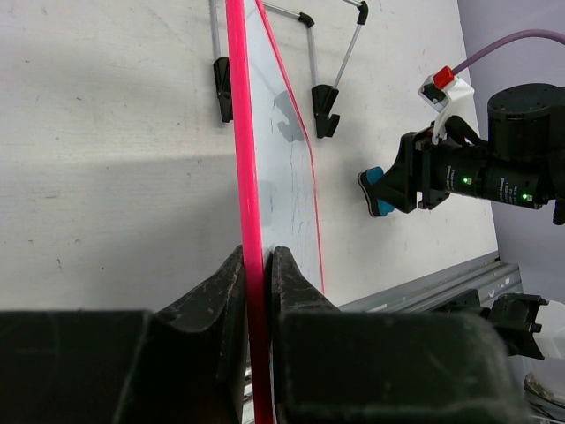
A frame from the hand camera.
is the spot at (314,181) closer than 20 centimeters to the camera
Reply YES or NO.
Answer:
NO.
how far away is the spot at (547,404) from the camera in this shot
Answer:
That's 72.2 centimeters.
depth from camera for the spot at (154,104)
Answer:
Estimated at 35.9 centimeters.
Report the depth value at the spot at (437,281).
Answer:
Estimated at 60.7 centimeters.
I need the actual distance from the spot at (547,404) to the spot at (154,104), not the on-screen one.
Answer:
Estimated: 93.7 centimeters.
I'd like the distance from the camera to the spot at (395,182).
Answer:
The spot at (395,182) sits about 45.9 centimeters away.
The spot at (132,29): less than 20 centimeters from camera? Reply YES or NO.
Answer:
NO.
What's the camera's distance to the spot at (177,270)?
Answer:
The camera is 35.6 centimeters from the spot at (177,270).
